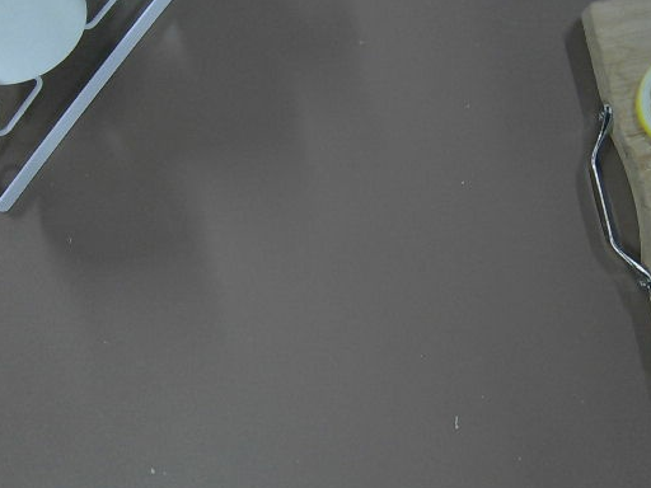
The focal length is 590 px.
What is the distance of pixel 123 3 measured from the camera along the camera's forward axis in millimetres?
385

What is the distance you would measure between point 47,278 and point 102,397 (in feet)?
0.272

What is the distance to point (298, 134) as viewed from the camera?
0.374 m

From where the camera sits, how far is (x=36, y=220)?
38.6 cm

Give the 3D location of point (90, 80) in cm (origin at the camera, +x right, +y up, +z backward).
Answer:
(-15.1, 10.5, -38.2)

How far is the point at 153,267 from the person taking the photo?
1.240 ft

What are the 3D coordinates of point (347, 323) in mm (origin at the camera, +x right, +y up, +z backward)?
(14, -49, -366)

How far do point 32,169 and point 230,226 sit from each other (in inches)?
5.30

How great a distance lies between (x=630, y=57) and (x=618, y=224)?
0.100 meters

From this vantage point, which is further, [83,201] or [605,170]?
[83,201]

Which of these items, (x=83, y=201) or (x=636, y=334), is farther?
(x=83, y=201)

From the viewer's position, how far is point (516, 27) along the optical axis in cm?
36.5

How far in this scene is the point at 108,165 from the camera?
0.383 m

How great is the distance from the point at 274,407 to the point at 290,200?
0.128 metres

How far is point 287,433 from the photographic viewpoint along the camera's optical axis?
367 millimetres

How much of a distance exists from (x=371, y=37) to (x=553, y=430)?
266mm

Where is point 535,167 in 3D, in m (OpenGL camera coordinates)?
(0.130, 0.047, -0.361)

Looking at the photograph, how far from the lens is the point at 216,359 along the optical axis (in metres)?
0.372

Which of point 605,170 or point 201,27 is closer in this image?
point 605,170

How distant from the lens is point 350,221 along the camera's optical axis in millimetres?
369

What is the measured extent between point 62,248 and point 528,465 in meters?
0.318
